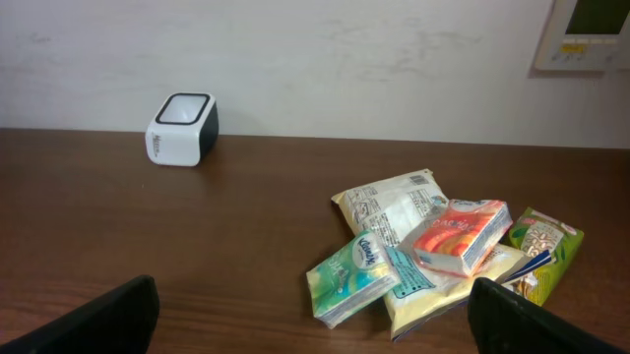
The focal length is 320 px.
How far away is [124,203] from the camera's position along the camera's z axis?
0.43 m

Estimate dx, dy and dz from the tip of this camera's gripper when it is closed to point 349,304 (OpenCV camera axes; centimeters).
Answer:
(2.9, 6.4, 14.9)

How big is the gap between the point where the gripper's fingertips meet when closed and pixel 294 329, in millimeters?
201

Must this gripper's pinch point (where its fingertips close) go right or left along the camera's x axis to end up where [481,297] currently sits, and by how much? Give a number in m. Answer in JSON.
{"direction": "right", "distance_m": 0.047}

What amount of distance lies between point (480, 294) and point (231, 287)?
0.26 m

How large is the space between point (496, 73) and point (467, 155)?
0.15m

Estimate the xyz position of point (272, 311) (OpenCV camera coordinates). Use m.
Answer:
(-0.036, 0.122, 0.286)

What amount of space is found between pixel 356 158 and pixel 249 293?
318 millimetres

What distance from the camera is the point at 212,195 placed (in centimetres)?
45.0

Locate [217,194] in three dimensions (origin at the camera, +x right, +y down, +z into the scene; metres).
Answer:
(-0.135, 0.026, 0.452)

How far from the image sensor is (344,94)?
0.59 metres

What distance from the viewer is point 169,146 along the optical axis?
1.661 ft

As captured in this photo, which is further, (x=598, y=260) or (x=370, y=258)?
(x=598, y=260)

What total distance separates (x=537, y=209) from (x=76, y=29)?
31.52 inches

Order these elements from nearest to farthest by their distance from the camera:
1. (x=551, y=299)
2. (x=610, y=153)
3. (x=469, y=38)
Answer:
(x=551, y=299) → (x=469, y=38) → (x=610, y=153)

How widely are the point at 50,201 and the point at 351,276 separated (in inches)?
17.04

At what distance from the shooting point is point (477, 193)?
18.18 inches

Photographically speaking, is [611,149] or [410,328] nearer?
[410,328]

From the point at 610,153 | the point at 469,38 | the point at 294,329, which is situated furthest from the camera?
the point at 610,153

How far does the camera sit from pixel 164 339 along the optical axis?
261mm

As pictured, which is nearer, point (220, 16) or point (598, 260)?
point (598, 260)

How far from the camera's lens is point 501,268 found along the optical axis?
245 millimetres

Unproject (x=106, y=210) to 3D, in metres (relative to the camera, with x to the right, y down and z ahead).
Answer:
(-0.269, 0.046, 0.415)

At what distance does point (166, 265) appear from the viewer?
332mm

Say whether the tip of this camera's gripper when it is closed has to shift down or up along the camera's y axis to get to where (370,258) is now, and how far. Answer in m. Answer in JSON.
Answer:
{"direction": "down", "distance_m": 0.031}

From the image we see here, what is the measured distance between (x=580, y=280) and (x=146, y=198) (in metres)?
0.52

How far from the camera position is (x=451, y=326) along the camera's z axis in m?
0.27
